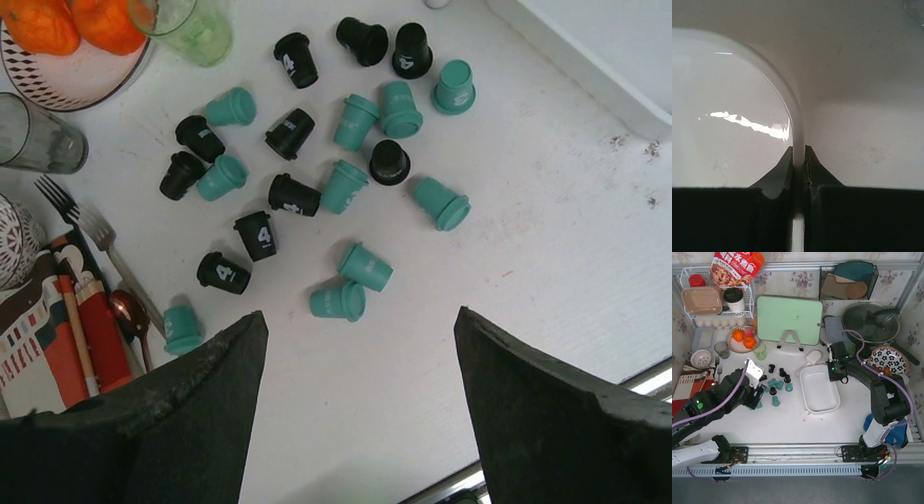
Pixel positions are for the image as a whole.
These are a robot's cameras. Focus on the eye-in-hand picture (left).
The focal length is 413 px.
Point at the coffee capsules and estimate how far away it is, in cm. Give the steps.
Position in the image: (343, 186)
Edge pixels: (327, 209), (355, 167)
Apparent size = √((355 - 327)² + (209 - 167)²) = 50 px
Real size ≈ 4.4 cm
Depth = focal length · real size / apparent size = 413 · 4.4 / 50 = 36.3 cm
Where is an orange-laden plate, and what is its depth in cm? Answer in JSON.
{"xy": [74, 79], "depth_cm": 46.3}
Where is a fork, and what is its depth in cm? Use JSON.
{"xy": [89, 226], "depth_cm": 45.8}
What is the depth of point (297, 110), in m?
0.383
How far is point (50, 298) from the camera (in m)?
0.428
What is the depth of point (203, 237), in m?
0.425
